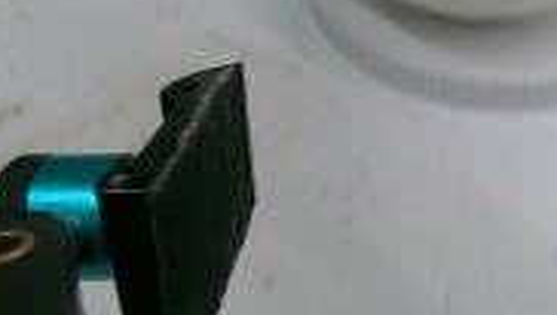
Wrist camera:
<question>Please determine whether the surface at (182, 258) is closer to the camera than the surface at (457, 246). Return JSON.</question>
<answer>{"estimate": true}</answer>
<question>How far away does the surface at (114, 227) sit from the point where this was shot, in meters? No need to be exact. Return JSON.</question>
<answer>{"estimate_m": 0.08}</answer>
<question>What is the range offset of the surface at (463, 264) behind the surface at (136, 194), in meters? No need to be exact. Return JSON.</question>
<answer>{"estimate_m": 0.13}</answer>
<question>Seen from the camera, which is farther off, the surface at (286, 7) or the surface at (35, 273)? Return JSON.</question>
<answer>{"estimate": "surface at (286, 7)"}</answer>
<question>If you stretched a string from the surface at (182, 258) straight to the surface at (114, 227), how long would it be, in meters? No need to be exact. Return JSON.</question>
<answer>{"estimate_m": 0.01}</answer>
